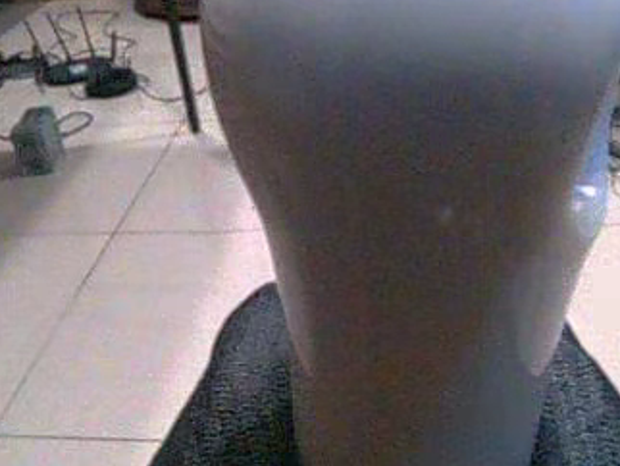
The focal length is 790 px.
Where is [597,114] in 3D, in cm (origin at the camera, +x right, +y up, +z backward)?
(2.1, 0.9, -5.8)

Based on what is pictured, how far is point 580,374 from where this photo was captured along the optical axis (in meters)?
0.067

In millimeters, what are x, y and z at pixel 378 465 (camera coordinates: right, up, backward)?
(5, -17, -55)

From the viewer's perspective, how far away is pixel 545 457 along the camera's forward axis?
0.061 m

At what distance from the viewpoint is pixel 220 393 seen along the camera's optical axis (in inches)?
2.58

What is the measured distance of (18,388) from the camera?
1.060 m

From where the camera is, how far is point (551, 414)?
6.3 centimetres

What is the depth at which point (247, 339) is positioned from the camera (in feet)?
0.229

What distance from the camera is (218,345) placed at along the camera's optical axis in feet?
0.240

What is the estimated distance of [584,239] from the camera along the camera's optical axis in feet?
0.182

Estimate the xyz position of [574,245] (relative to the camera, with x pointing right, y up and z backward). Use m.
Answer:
(0.019, -0.001, -0.055)

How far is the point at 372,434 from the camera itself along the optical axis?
5.4 cm
